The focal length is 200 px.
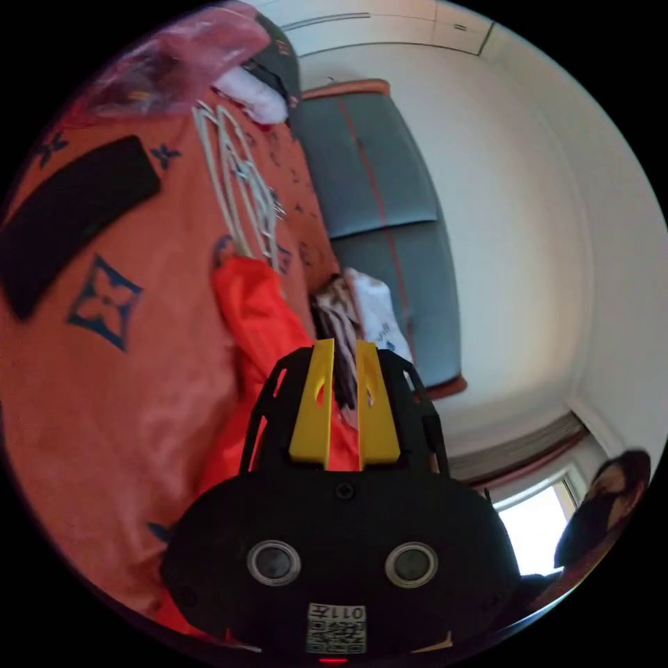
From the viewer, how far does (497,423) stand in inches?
44.61

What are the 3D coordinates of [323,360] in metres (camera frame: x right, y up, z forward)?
(-0.008, -0.010, 0.104)

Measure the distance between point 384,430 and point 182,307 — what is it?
0.16 metres

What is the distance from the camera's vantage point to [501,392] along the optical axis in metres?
1.06

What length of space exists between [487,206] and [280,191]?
104.7 centimetres

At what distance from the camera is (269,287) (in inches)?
8.20

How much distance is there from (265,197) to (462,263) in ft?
3.15

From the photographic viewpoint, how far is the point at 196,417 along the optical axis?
11.9 cm

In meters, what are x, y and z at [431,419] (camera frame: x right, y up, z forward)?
(0.040, -0.033, 0.073)

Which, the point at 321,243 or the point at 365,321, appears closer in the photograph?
the point at 365,321

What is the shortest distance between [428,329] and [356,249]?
476 millimetres

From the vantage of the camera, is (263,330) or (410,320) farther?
(410,320)

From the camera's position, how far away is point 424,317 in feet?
2.71

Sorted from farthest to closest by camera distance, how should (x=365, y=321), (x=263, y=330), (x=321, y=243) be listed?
(x=321, y=243)
(x=365, y=321)
(x=263, y=330)

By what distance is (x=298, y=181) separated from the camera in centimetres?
48.7

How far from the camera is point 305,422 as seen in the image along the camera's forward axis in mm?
73

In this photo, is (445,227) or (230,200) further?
(445,227)

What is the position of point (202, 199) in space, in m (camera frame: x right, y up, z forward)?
(-0.139, 0.145, 0.141)

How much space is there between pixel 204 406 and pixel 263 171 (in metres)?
0.40

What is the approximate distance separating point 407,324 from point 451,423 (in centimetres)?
92.6

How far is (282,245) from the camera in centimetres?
30.7

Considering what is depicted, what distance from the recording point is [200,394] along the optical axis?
12.7 cm

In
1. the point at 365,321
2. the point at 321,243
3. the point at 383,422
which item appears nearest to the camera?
the point at 383,422
